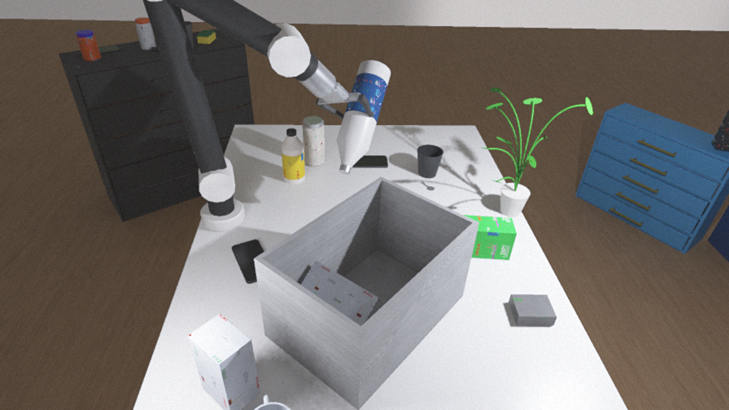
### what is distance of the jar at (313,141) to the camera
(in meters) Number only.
1.50

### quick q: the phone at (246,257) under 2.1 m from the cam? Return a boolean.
True

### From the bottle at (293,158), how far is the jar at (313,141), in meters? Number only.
0.11

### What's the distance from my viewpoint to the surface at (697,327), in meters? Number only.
1.92

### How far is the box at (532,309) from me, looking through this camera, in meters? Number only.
1.06

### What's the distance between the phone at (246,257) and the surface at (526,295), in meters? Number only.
0.68

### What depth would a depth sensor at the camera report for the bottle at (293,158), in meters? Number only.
1.42

